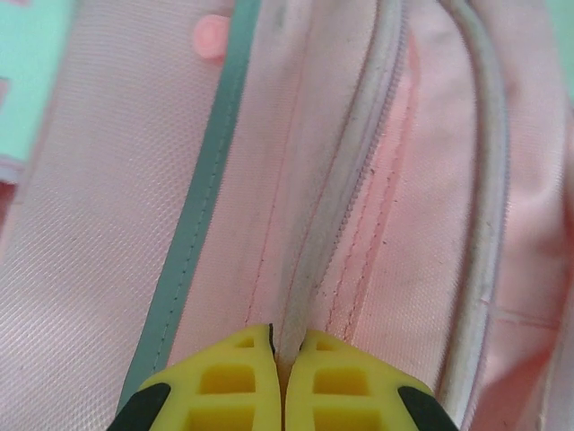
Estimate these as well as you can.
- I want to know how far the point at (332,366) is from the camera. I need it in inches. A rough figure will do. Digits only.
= 3
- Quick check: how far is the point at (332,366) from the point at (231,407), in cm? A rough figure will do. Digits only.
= 2
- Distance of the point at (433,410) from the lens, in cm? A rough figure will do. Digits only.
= 6
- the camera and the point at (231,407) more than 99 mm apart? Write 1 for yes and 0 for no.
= 0
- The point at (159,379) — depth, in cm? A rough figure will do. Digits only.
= 7
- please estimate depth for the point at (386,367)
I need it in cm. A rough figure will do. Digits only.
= 7
